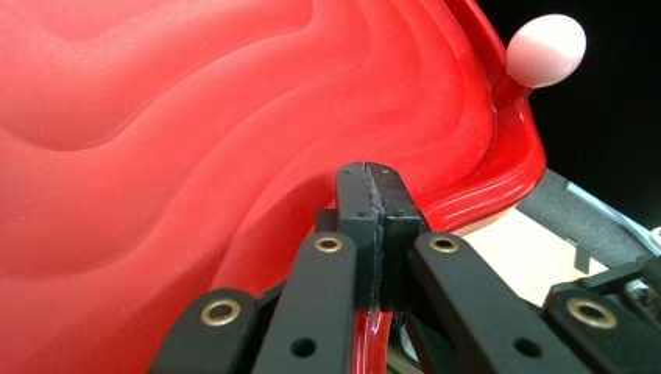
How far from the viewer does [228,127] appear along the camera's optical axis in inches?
4.40

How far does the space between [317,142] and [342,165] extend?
16 mm

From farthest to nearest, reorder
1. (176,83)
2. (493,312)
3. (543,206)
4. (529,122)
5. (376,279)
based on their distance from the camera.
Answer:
1. (543,206)
2. (529,122)
3. (176,83)
4. (376,279)
5. (493,312)

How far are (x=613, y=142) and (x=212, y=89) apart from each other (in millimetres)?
1395

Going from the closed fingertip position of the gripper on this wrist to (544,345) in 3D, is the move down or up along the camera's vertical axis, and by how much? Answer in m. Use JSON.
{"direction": "down", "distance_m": 0.021}

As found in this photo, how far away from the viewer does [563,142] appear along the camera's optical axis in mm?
1196

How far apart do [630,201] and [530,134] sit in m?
1.466

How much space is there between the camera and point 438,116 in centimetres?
15.7

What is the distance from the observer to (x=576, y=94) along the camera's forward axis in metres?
1.069

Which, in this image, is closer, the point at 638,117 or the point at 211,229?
the point at 211,229

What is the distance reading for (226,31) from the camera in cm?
11.6

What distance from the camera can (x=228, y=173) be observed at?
107 mm

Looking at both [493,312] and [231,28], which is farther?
[231,28]

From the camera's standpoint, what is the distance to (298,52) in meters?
0.131

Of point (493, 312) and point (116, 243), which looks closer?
point (493, 312)

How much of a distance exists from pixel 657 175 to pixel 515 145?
4.529 ft

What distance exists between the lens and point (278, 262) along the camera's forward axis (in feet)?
0.339

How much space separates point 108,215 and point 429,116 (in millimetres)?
129

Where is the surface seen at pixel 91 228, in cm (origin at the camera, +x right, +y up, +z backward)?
(-6.2, -1.1, -8.7)

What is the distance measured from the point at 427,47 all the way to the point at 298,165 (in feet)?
0.322

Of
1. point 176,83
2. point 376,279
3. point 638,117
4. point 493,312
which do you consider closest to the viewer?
point 493,312

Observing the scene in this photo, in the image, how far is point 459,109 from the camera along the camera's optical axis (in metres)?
0.163

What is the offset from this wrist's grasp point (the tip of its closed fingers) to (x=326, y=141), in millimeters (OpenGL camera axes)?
(-11, 19, -18)

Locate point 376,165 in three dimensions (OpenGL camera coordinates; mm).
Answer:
(15, 7, -109)

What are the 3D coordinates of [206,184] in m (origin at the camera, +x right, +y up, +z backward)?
(-0.038, 0.001, -0.103)

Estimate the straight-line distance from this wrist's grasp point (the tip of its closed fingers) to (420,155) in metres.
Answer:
0.045

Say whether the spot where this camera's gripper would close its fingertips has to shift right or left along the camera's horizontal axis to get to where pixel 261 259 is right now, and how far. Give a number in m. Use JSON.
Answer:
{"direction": "left", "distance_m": 0.031}
